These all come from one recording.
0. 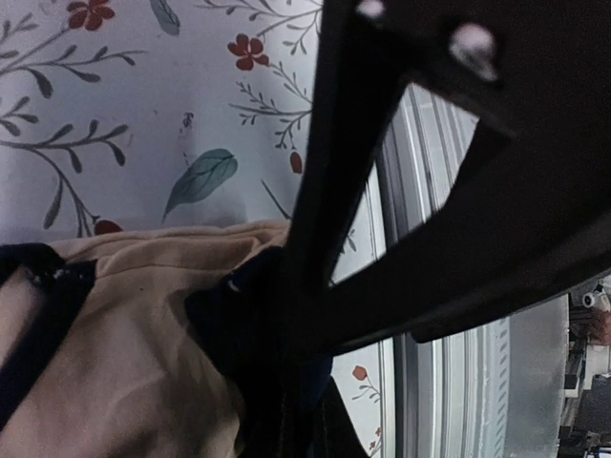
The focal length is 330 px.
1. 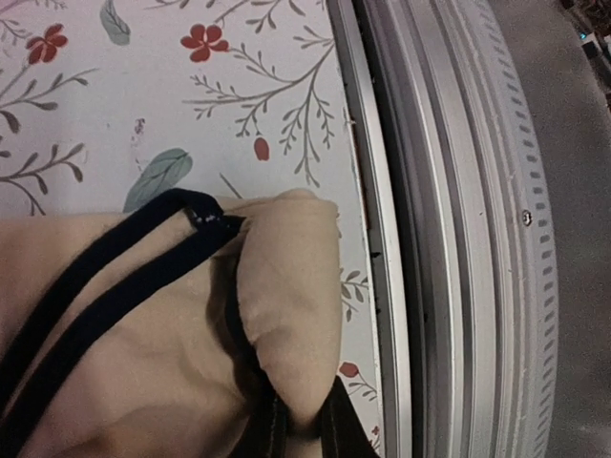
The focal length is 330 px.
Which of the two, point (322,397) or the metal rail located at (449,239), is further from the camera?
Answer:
metal rail located at (449,239)
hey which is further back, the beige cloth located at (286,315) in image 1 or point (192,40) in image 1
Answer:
point (192,40) in image 1
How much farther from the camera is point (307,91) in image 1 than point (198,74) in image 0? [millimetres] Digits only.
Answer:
21
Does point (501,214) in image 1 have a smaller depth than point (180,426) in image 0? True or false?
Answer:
False.
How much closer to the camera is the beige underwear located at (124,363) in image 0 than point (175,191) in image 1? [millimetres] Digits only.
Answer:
30
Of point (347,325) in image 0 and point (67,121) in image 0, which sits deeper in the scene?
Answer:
point (67,121) in image 0
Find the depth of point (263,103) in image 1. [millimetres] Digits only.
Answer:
113
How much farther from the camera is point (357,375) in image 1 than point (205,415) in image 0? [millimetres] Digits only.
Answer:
43
